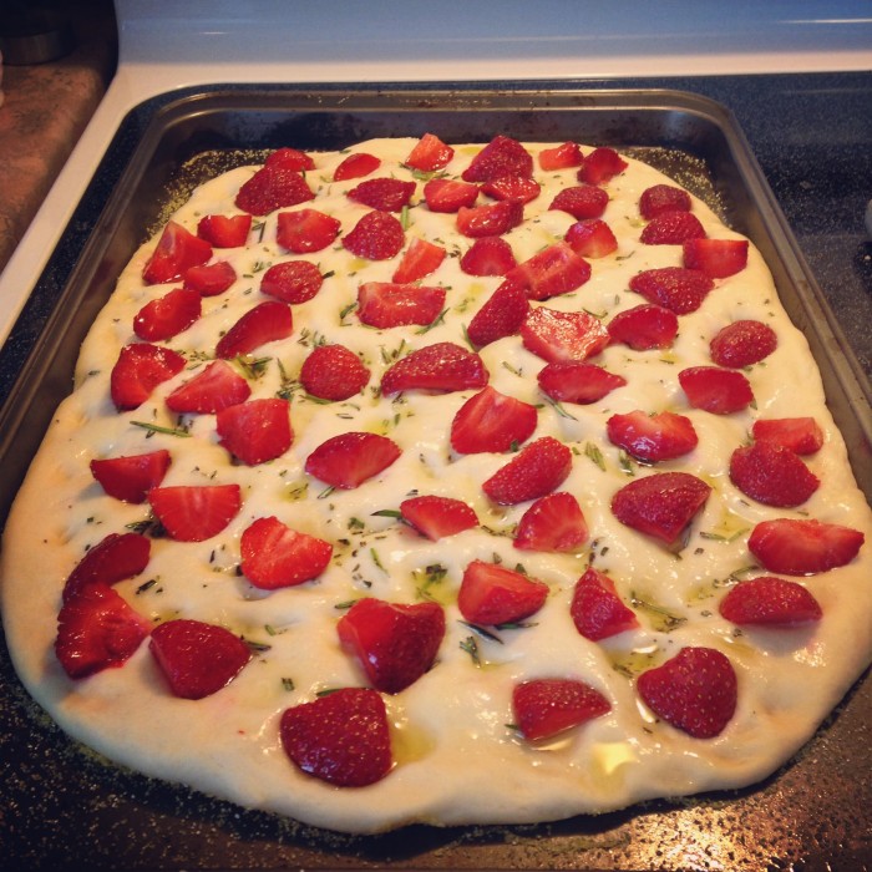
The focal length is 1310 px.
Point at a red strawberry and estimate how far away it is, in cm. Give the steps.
Position in the image: (804, 546)
Opposite edges: (748, 545), (861, 546)
Apparent size = √((861 - 748)² + (546 - 545)²) = 113 px
Actual size ≈ 3.5 cm
Depth = focal length × actual size / apparent size = 1310 × 3.5 / 113 = 40.6 cm
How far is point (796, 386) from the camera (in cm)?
45.6
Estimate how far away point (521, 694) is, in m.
0.371
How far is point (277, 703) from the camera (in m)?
0.376
